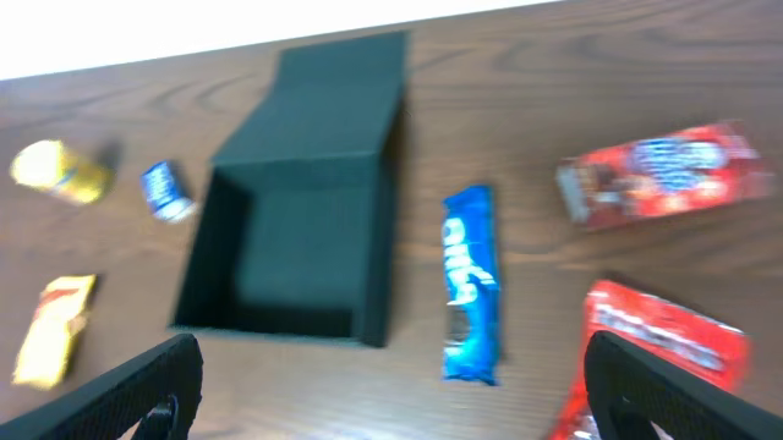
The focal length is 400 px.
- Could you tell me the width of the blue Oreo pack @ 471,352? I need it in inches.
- Approximately 2 inches.
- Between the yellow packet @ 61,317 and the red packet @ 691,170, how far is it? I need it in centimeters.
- Roughly 70 centimeters in a straight line.
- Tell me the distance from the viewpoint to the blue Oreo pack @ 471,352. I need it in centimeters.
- Roughly 33 centimeters from the viewpoint.
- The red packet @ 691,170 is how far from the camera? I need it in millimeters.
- That's 337 millimeters.
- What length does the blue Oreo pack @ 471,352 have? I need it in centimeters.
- Estimated 18 centimeters.
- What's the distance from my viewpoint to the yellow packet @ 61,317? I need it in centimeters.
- I'd estimate 49 centimeters.
